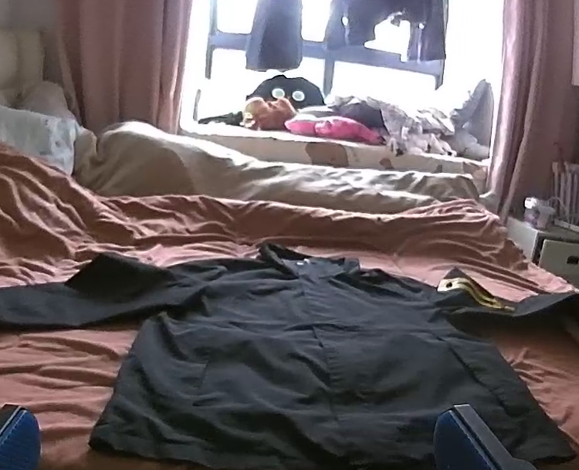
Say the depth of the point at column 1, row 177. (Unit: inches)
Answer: About 41.1 inches from the camera.
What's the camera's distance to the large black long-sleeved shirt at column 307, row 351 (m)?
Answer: The depth is 0.656 metres.
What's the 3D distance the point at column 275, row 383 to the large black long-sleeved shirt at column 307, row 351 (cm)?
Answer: Just about 9.1 centimetres.
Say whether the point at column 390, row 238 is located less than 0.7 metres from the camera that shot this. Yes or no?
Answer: No.
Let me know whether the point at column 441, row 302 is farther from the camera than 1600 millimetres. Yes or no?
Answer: No.
